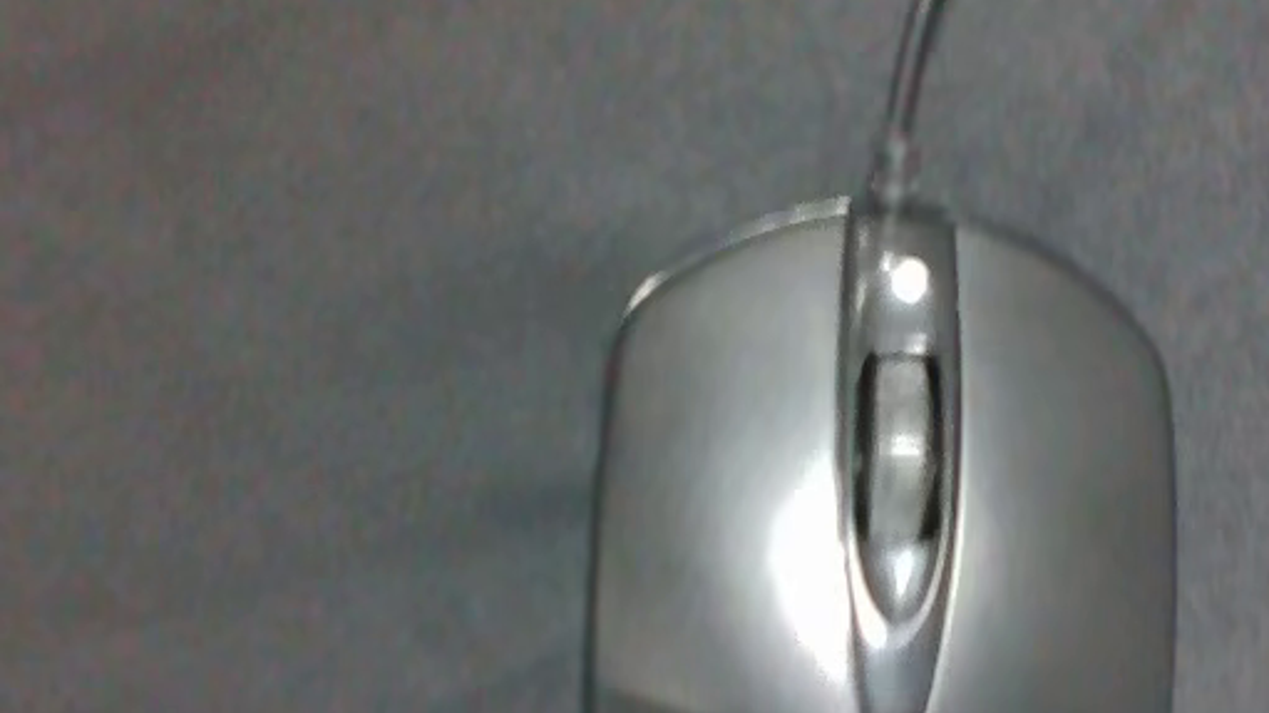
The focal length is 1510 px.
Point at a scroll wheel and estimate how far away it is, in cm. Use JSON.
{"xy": [897, 495], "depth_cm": 14.0}
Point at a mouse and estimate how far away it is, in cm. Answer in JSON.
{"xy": [880, 614], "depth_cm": 14.0}
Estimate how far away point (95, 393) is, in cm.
16.6
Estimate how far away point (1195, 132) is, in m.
0.168
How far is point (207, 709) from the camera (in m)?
0.171
